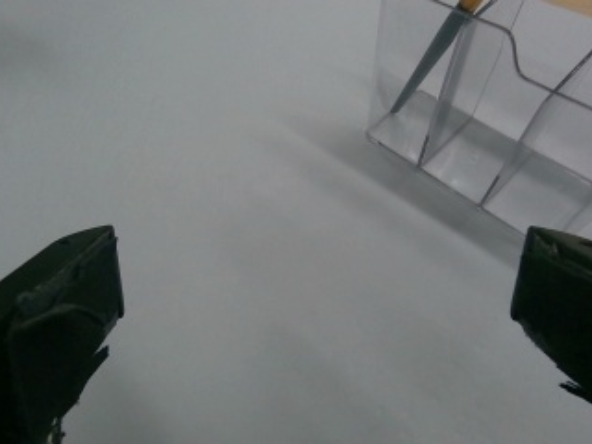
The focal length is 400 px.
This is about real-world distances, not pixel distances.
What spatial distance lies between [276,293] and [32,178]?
7.40 inches

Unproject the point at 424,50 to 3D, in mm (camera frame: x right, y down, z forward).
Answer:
(59, -78, 186)

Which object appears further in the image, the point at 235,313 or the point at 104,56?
the point at 104,56

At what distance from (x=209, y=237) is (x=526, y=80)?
17.0 cm

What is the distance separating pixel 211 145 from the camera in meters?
0.269

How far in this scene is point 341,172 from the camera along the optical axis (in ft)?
0.823

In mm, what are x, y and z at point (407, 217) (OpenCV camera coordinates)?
(63, -3, 232)

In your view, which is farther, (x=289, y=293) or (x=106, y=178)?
(x=106, y=178)

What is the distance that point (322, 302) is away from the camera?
20.9 cm

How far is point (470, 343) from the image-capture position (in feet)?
0.643

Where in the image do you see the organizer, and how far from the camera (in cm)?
(515, 119), 17.7 cm

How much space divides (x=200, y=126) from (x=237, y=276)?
118 millimetres

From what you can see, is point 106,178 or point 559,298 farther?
point 106,178

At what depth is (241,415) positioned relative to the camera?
184 millimetres

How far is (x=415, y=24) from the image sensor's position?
180 millimetres

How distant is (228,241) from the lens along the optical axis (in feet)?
0.756

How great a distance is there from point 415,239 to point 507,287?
51 mm

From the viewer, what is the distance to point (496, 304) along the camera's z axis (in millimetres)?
204

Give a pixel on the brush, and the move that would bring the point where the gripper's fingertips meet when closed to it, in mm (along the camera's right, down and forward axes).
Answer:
(431, 56), offset (58, -82, 73)
